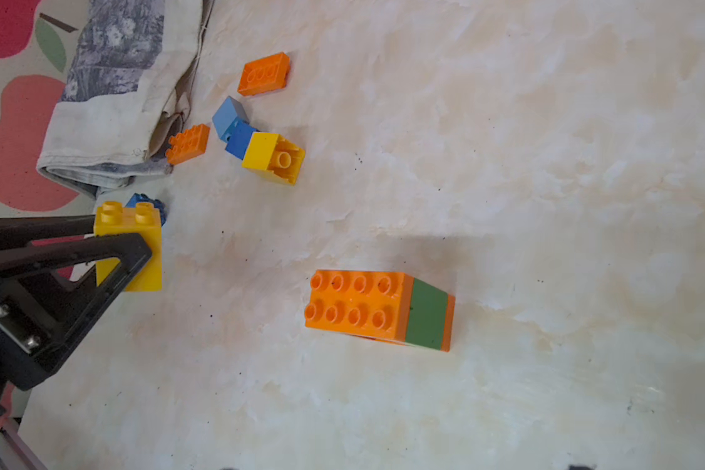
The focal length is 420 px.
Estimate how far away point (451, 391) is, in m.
0.24
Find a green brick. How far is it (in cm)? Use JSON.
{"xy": [426, 313], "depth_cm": 23.0}
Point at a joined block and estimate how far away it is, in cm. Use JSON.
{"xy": [272, 160], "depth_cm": 35.7}
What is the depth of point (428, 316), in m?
0.23
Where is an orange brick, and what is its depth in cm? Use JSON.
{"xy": [263, 76], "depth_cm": 43.1}
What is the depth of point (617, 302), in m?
0.21
